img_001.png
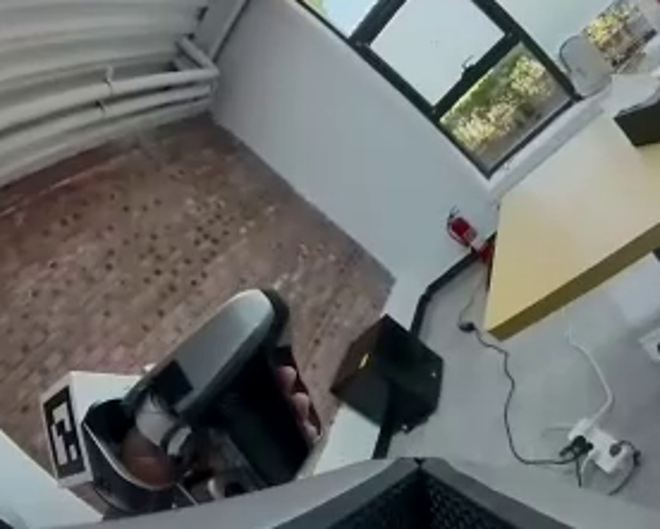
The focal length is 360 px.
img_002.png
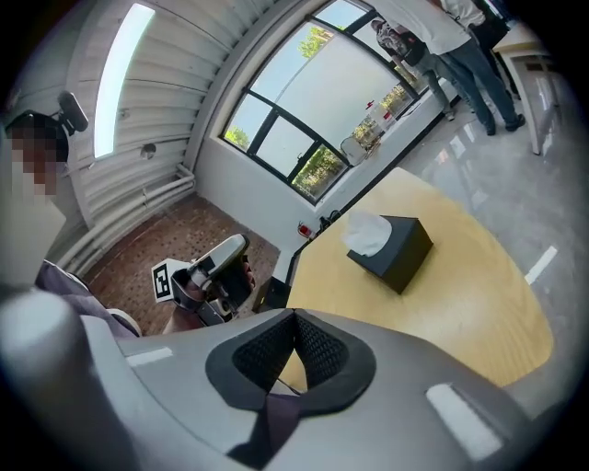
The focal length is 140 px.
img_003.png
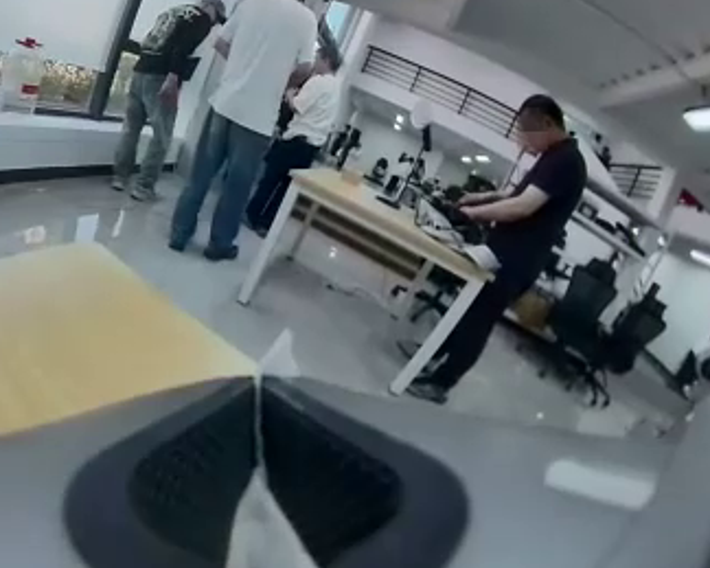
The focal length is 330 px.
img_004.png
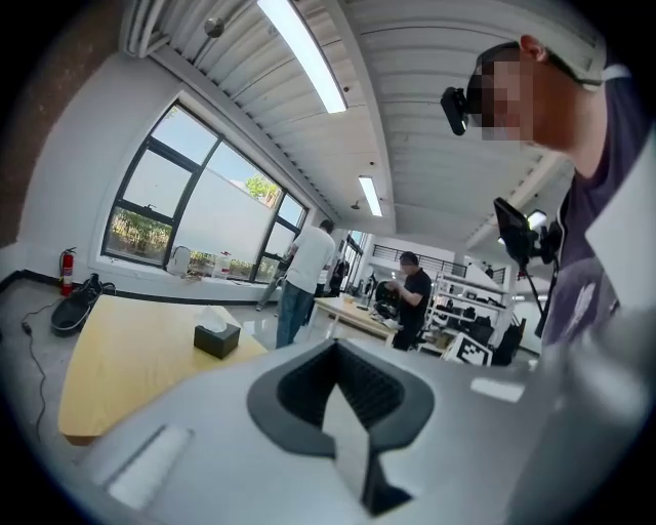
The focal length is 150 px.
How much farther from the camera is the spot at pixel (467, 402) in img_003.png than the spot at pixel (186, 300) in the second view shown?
1.95 metres

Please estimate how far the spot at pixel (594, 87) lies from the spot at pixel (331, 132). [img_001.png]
around 1.94 metres

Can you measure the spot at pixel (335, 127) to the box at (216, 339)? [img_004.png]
around 2.35 metres

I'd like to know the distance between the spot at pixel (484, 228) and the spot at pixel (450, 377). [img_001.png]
around 1.29 metres

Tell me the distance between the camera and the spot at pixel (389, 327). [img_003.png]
around 2.35 metres

